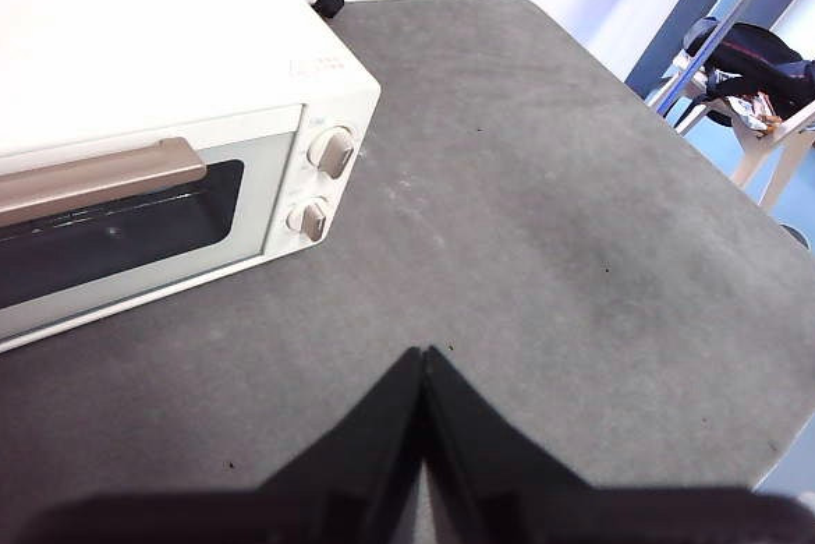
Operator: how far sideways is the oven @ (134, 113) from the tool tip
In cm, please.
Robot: 15.3 left
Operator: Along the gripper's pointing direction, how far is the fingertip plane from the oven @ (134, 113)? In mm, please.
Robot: 234
